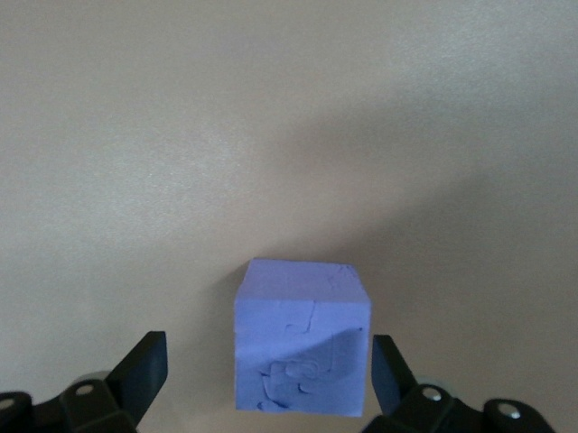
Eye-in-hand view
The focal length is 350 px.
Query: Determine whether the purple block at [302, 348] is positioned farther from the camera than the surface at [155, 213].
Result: no
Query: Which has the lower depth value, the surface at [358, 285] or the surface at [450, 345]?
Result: surface at [358, 285]
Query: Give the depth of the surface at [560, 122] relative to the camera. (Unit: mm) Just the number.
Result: 199
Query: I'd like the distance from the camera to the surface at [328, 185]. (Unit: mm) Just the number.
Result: 208
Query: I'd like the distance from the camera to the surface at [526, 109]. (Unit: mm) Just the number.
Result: 198
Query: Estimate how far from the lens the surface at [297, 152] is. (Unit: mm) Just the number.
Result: 204
